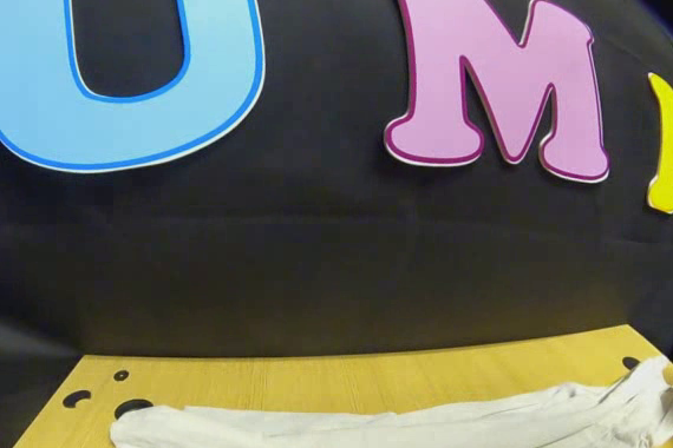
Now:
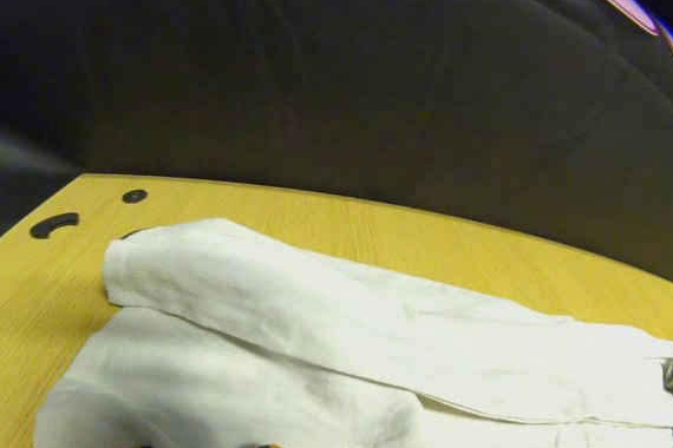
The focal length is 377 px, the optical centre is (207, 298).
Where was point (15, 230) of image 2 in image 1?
[52, 402]
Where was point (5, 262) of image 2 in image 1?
[50, 425]
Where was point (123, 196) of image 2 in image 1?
[114, 375]
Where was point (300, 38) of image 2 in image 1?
[193, 289]
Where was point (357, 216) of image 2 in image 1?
[251, 375]
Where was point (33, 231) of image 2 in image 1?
[64, 403]
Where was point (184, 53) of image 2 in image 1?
[133, 300]
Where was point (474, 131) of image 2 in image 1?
[312, 315]
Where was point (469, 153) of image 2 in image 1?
[314, 326]
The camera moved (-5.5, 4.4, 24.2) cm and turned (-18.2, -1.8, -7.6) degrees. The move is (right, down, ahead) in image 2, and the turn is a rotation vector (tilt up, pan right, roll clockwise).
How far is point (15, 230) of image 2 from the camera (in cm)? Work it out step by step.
Match in image 1: (52, 402)
Lens distortion: too large to triangulate
Estimated depth ~ 30.0 cm
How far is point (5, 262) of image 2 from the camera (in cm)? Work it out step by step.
Match in image 1: (50, 425)
Lens distortion: too large to triangulate
Estimated depth ~ 26.1 cm
